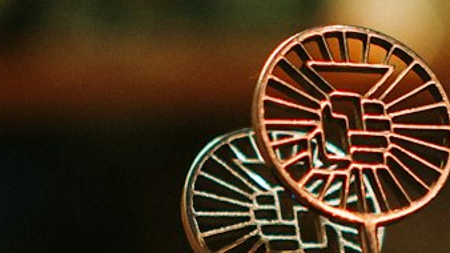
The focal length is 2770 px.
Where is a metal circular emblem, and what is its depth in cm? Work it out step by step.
Position in the image: (354, 124)
Edges: (273, 51), (434, 196)
Size in pixels = sqrt((434 - 273)^2 + (196 - 51)^2) = 217 px
Actual size: about 2.8 cm
Distance from the camera = focal length * actual size / size in pixels = 2770 * 2.8 / 217 = 35.7 cm
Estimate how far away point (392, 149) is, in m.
0.362
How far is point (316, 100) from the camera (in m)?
0.358
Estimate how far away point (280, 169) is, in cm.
35.5
